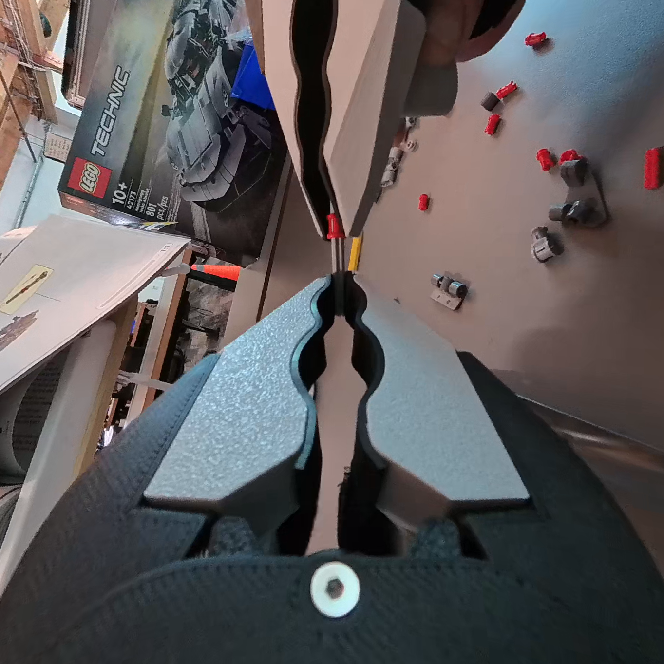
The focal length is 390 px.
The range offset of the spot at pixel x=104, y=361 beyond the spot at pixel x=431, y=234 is 61 mm.
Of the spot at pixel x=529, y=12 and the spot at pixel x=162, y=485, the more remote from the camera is the spot at pixel x=529, y=12.
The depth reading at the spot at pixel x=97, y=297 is 306 mm.
